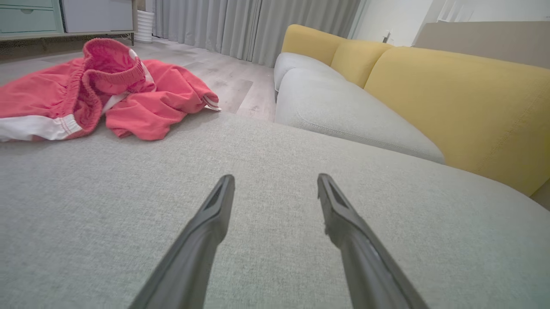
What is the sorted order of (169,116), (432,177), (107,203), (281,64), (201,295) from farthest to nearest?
(281,64), (432,177), (169,116), (107,203), (201,295)

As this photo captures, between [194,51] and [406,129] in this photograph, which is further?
[194,51]

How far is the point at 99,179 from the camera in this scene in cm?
20.3

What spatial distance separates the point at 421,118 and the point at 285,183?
3.145 feet

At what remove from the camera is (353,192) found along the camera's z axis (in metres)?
0.277

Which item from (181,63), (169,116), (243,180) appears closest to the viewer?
(243,180)

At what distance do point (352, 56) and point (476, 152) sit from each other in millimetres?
1602

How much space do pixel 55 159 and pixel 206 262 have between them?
0.258 m

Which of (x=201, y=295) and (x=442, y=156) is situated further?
(x=442, y=156)

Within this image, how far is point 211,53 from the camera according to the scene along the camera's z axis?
321.8 cm

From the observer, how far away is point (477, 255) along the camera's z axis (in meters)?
0.236

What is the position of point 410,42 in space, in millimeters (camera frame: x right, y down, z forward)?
(1088, -986, 1651)

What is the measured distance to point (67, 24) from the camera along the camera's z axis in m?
1.528

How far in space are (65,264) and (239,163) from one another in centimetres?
18.3

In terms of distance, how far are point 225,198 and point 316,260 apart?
133 millimetres

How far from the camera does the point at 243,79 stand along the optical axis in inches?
90.73

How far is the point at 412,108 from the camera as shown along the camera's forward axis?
3.300 ft

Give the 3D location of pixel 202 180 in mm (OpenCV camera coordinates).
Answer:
(-81, 19, 232)

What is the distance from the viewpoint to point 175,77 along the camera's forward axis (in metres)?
0.326

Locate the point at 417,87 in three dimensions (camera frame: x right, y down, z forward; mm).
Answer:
(692, -373, 1007)

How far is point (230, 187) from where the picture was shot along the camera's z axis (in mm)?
98

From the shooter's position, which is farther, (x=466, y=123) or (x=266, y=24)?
(x=266, y=24)

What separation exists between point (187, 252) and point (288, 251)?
0.454 feet
